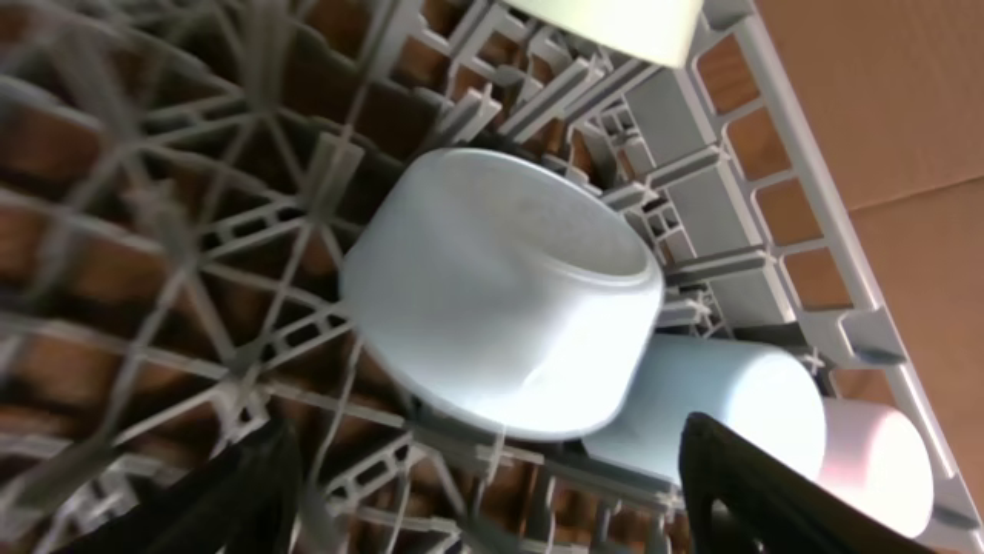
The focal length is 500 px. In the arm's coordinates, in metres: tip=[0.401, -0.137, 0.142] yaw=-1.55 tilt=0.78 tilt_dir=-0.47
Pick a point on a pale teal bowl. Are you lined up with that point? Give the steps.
Pale teal bowl: pixel (500, 314)
Spot straight below the gripper: (352, 423)
Error right in the image ≈ 0.022 m
Error up in the image ≈ 0.036 m
Image right, in the arm's axes = (cos(yaw), sin(yaw)) = (cos(-1.55), sin(-1.55)) = (0.021, -1.000)
Image up, in the arm's axes = (-sin(yaw), cos(yaw)) = (1.000, 0.021)
Move = error right × image right + error up × image up = 0.022 × (0.021, -1.000) + 0.036 × (1.000, 0.021) = (0.036, -0.021) m
New position = tip + move = (0.401, -0.137) + (0.036, -0.021) = (0.437, -0.158) m
Distance to move = √(0.036² + (-0.021)²) = 0.042 m
Lined up (within 0.02 m)? 0.042 ≥ 0.02, so no
